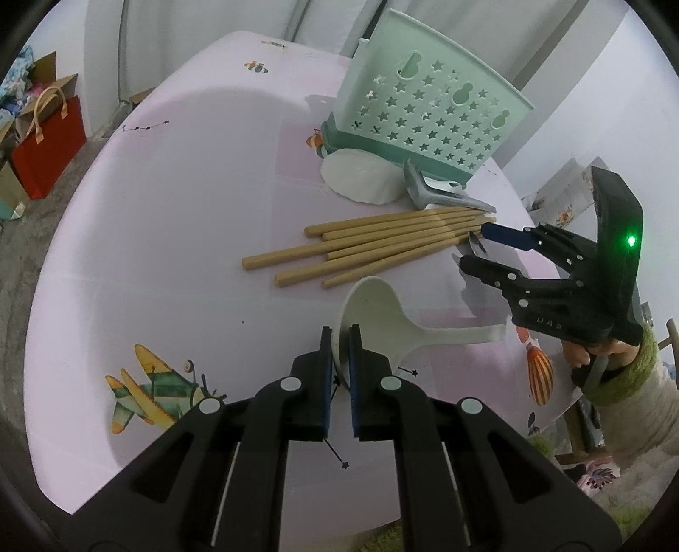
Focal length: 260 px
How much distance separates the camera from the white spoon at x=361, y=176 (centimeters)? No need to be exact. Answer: Approximately 21 cm.
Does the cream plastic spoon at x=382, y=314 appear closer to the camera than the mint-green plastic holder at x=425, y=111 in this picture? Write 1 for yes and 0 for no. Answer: 1
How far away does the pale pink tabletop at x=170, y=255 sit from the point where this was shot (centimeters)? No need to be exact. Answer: It's 12 cm away.
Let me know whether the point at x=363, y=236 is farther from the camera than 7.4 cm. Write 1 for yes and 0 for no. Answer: 1
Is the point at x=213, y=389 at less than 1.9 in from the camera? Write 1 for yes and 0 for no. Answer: 0
